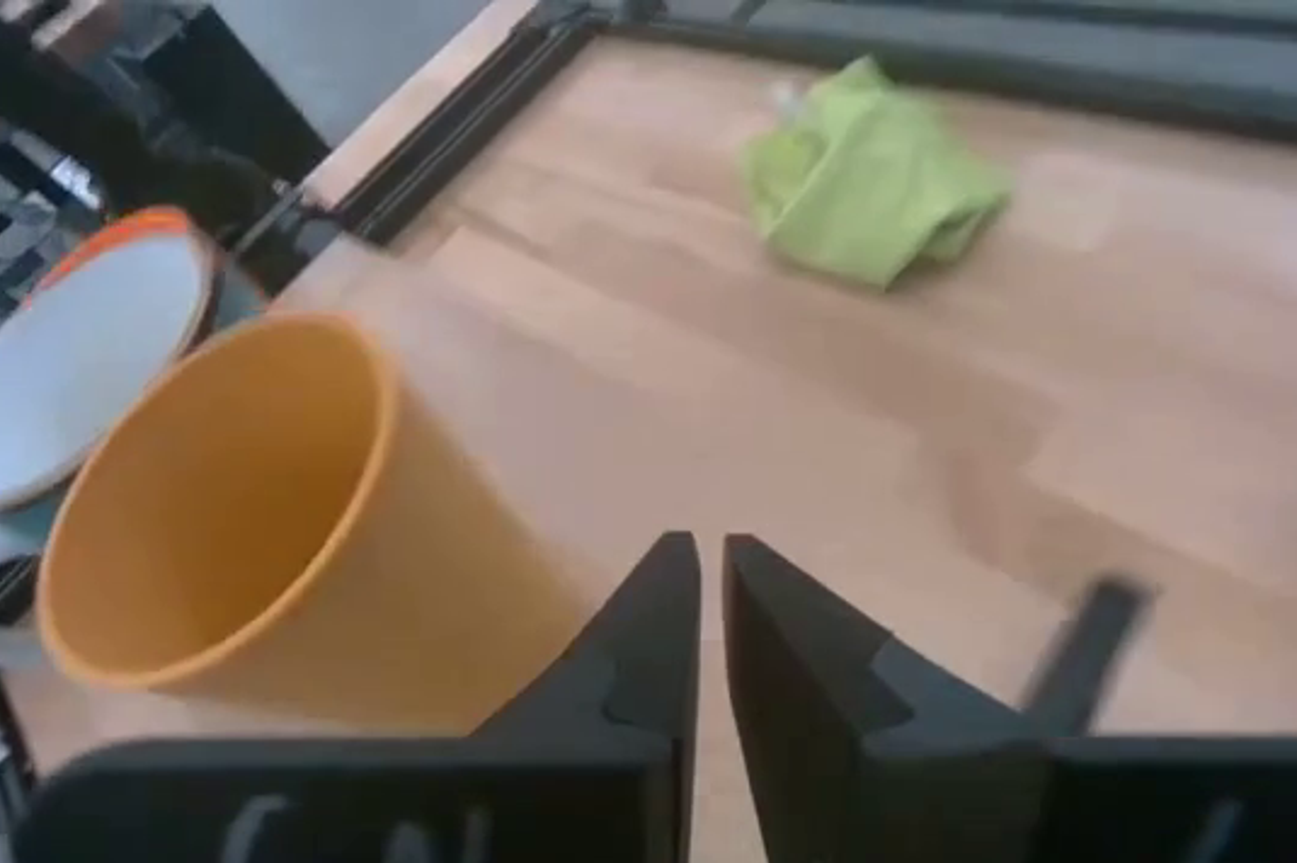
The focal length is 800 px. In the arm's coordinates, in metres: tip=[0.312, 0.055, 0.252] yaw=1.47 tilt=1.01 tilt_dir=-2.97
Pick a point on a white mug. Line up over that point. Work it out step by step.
White mug: at (56, 386)
Where the gripper would land: (949, 824)
Offset right in the image ≈ -0.186 m
Offset up in the image ≈ 0.085 m
Image right, in the arm's axes = (cos(yaw), sin(yaw)) = (cos(1.47), sin(1.47)) = (0.101, 0.995)
Image up, in the arm's axes = (-sin(yaw), cos(yaw)) = (-0.995, 0.101)
Move = offset right * image right + offset up * image up = -0.186 * (0.101, 0.995) + 0.085 * (-0.995, 0.101) = (-0.103, -0.176) m
Target = tip + move = (0.312, 0.055) + (-0.103, -0.176) = (0.209, -0.121) m
Distance to move = sqrt((-0.103)^2 + (-0.176)^2) = 0.204 m
Lined up before the move (within 0.02 m)? 0.204 >= 0.02, so no
